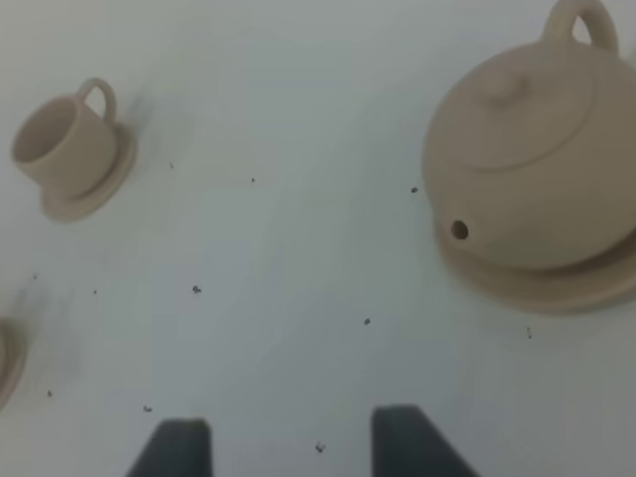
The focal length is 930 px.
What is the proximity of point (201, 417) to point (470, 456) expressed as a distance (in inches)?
4.91

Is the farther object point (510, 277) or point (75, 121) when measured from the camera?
point (75, 121)

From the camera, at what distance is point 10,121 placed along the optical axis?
65.3cm

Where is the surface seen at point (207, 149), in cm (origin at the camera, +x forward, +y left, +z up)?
(51.7, 6.1, 4.9)

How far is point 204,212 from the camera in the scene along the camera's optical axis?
487mm

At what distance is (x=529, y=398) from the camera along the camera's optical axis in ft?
1.113

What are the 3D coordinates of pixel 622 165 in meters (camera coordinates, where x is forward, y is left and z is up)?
(0.309, -0.097, 0.023)

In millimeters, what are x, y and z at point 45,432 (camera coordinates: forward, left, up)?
(449, 132, -94)

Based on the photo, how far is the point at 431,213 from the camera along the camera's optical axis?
0.410 m

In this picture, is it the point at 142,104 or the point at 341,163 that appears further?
the point at 142,104

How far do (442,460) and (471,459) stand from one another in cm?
24.4

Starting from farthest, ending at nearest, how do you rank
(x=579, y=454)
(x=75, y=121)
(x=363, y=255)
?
(x=75, y=121) > (x=363, y=255) > (x=579, y=454)

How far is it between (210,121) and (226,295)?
13.0 centimetres

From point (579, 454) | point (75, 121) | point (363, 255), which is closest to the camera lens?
point (579, 454)

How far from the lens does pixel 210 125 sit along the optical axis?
1.736 feet

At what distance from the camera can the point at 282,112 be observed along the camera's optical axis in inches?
19.78

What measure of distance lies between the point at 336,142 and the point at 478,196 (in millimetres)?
151

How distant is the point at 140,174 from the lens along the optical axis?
535mm

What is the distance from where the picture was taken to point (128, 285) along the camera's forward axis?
1.585 ft

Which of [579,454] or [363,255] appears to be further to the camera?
[363,255]

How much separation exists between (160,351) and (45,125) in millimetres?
175

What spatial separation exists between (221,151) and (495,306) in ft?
0.658

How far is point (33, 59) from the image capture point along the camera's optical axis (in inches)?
27.22
